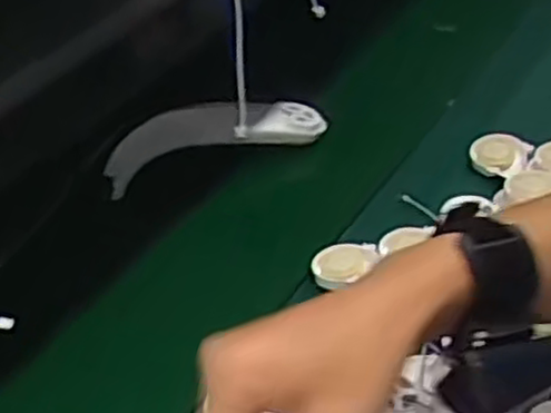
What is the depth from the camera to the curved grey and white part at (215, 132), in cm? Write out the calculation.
Edge pixels: (103, 174), (318, 111)
Actual span parallel to the image plane ≈ 20.1 cm
Span in pixels = sqrt((318 - 103)^2 + (174 - 111)^2) = 224 px
Focal length ≈ 830 px
Depth = focal length * actual span / span in pixels = 830 * 20.1 / 224 = 74.5 cm
